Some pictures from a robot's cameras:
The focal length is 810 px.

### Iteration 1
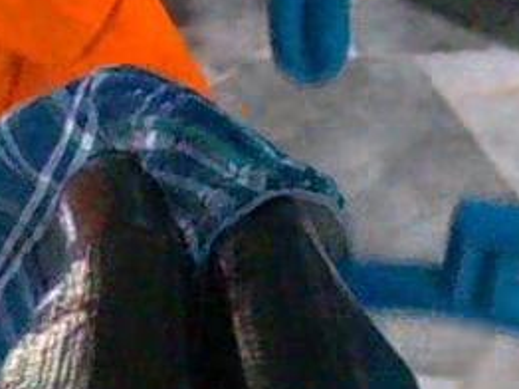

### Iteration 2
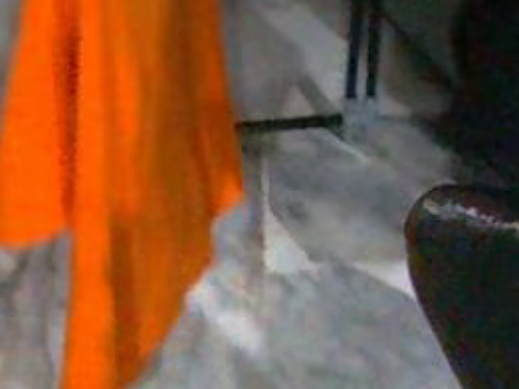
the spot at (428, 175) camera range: 1.223 m
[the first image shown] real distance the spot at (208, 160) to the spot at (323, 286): 0.028 m
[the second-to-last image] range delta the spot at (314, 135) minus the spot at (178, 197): 0.947 m
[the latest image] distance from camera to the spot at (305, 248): 1.071 m
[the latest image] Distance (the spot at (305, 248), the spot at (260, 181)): 0.128 m
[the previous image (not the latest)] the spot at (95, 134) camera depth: 0.112 m
